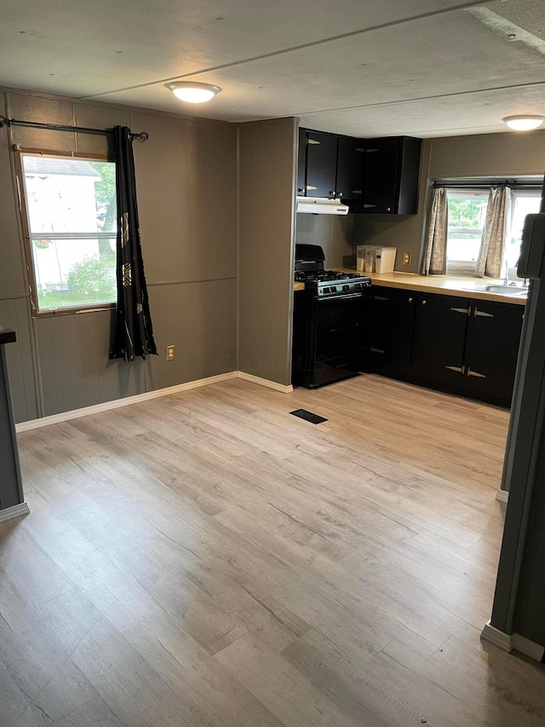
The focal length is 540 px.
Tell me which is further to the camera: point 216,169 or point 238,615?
point 216,169

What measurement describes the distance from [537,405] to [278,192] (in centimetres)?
333

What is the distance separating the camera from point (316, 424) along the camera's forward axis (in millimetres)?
4234

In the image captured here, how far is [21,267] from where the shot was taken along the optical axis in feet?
12.3

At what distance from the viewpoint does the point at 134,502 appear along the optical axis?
3.06 m

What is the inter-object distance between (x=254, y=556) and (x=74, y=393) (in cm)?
230

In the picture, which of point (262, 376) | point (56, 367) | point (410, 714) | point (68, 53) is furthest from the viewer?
point (262, 376)

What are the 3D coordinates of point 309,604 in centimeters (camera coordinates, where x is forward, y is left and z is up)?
(229, -16, -102)

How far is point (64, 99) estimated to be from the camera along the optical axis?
12.4 feet

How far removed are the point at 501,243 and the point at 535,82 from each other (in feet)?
8.08

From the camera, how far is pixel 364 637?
6.92 ft

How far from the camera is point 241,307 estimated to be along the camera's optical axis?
17.1 ft

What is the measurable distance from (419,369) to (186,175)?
2761mm

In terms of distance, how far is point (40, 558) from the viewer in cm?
255

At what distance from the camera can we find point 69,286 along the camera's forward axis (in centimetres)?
406

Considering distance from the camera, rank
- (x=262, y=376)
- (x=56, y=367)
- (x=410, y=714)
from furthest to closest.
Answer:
(x=262, y=376)
(x=56, y=367)
(x=410, y=714)

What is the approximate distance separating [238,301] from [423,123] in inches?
87.7

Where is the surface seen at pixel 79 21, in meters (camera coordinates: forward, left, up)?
(2.12, 0.76, 1.34)

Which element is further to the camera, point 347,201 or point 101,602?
point 347,201

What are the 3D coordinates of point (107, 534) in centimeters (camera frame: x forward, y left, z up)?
(275, 84, -88)

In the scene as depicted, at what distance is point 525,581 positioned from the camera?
201cm

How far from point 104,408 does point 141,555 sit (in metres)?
2.07
